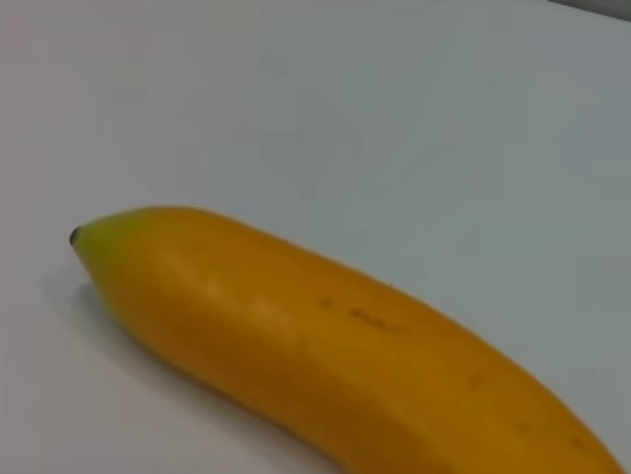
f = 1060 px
- What's the z-distance of the surface at (184, 318) from the camera? Use inches. Format: JSON
- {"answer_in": 10.0}
- Would you say the surface at (468, 409) or the surface at (547, 183) is farther from the camera? Format: JSON
- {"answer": "surface at (547, 183)"}
- Under 26 inches from the camera, the surface at (556, 18)? Format: JSON
- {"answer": true}
- Is the surface at (493, 404) or the surface at (60, 116) the nearer one? Format: JSON
- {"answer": "surface at (493, 404)"}
- For this image, is the surface at (39, 106) less than 20 inches away from the camera? Format: JSON
- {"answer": true}
- Measure the straight-line distance from the surface at (468, 409) to the surface at (556, 18). Use inches. Format: JSON
- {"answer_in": 12.8}
